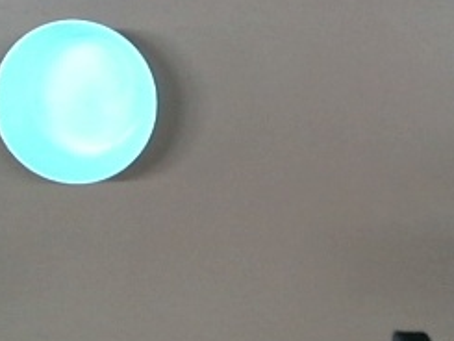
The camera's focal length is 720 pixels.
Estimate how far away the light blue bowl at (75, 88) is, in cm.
54.1
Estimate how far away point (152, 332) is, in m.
0.58
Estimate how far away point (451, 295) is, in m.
0.57
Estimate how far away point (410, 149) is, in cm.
55.8
